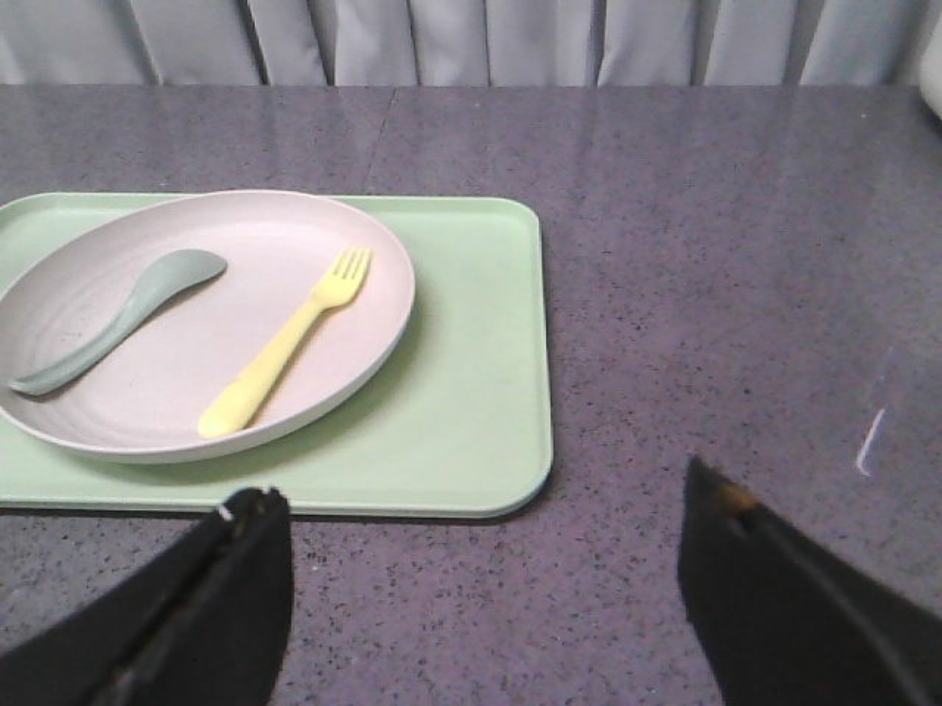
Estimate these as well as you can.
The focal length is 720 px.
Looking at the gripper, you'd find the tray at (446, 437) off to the left in this shot.
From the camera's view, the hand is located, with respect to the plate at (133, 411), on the right.
